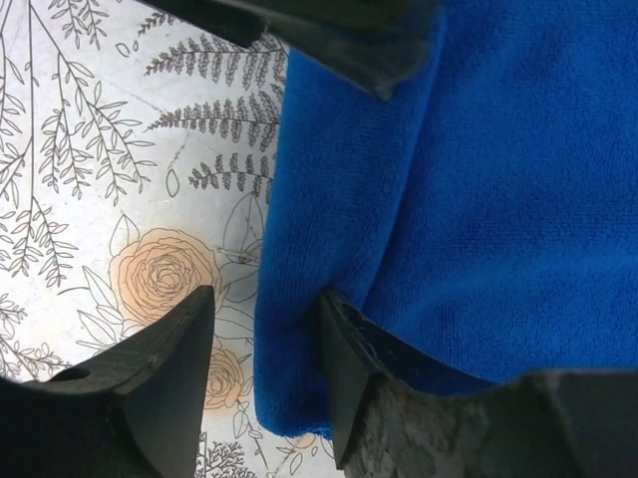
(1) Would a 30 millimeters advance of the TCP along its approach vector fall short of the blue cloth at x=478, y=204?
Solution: No.
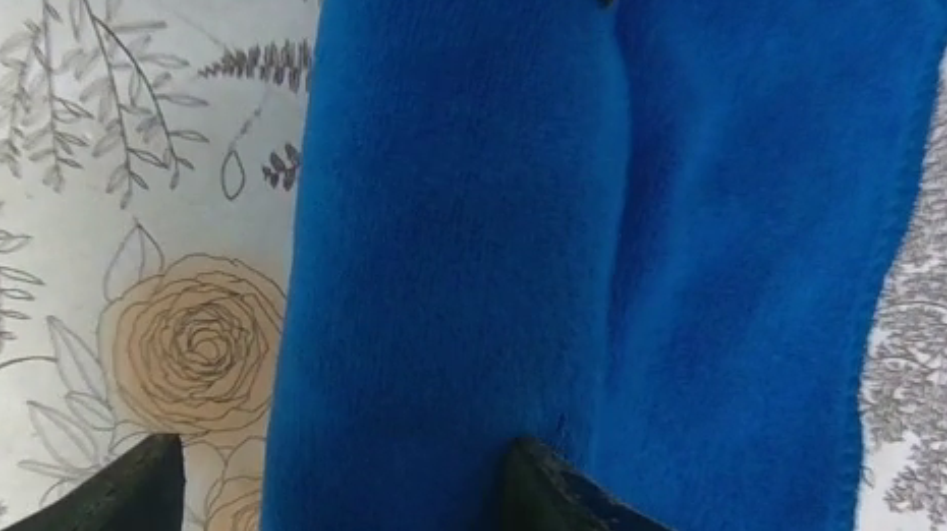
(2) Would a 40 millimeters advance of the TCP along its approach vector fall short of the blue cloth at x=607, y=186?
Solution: No.
